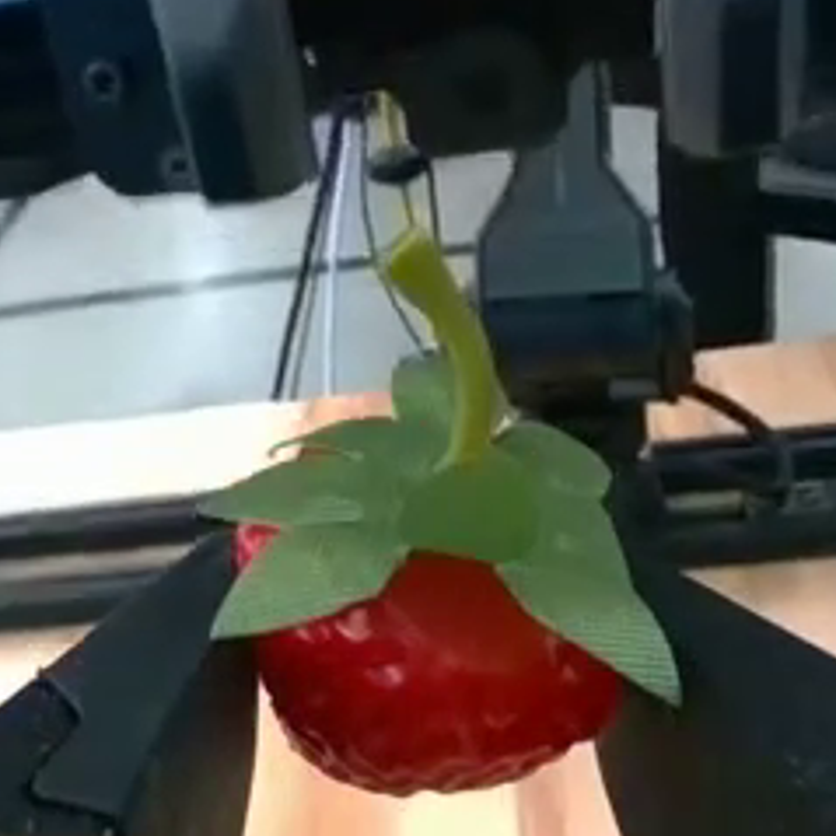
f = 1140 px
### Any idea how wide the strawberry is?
Approx. 0.023m

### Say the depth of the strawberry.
Approx. 0.092m

